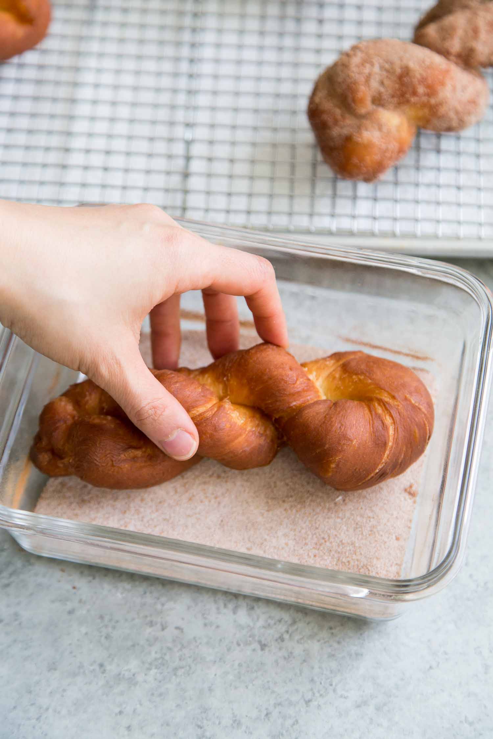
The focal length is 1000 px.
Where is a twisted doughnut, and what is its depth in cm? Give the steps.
Pixel: (253, 420)
Edge pixels: (37, 435), (430, 409)
Size in the image = √((430 - 37)² + (435 - 409)²) = 394 px
Actual size ≈ 17.5 cm
Depth = focal length × actual size / size in the image = 1000 × 17.5 / 394 = 44.4 cm
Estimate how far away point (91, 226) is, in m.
0.405
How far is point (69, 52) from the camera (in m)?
0.565
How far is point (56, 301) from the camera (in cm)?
39.3
